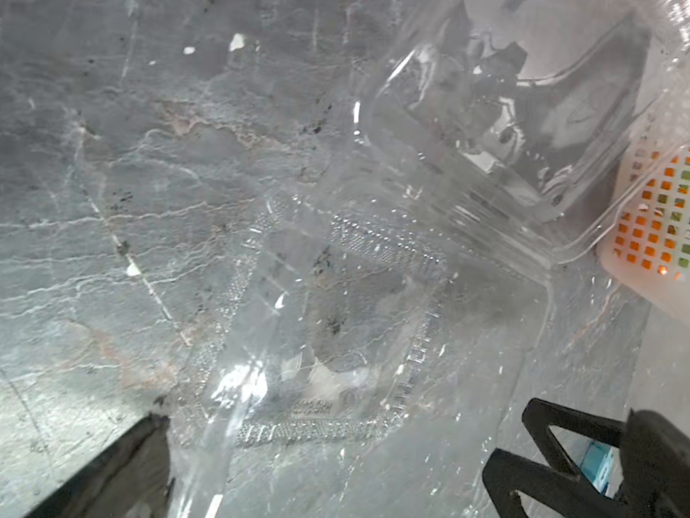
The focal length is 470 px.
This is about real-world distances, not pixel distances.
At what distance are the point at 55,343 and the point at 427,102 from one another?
0.559ft

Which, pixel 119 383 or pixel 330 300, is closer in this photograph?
pixel 119 383

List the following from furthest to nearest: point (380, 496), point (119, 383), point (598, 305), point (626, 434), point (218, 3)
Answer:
point (598, 305), point (380, 496), point (119, 383), point (218, 3), point (626, 434)

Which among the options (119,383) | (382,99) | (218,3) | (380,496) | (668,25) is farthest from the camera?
(668,25)

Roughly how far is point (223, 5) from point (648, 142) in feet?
1.221

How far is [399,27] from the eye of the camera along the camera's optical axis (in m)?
0.195

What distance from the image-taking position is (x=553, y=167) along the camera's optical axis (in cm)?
31.9

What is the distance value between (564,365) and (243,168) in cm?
37.4

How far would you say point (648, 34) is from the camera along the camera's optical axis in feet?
1.183

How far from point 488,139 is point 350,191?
0.339 ft

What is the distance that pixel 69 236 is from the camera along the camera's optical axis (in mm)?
148

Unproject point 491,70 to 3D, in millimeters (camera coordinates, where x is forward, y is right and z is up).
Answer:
(243, 83, 99)

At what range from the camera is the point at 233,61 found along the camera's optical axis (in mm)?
158

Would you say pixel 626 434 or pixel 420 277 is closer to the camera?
pixel 626 434

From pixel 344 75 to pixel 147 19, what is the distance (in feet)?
0.248

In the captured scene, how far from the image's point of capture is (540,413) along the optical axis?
25.4 cm

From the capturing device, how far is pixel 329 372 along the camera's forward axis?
0.235m

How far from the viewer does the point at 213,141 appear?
16.3 centimetres

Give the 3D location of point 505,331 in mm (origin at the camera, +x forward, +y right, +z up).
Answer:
(339, 118, -48)

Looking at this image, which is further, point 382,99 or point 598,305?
point 598,305

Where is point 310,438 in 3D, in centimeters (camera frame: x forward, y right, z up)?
(24.0, -1.5, -7.8)

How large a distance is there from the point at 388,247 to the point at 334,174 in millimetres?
52

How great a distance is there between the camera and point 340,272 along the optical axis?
21.9 centimetres
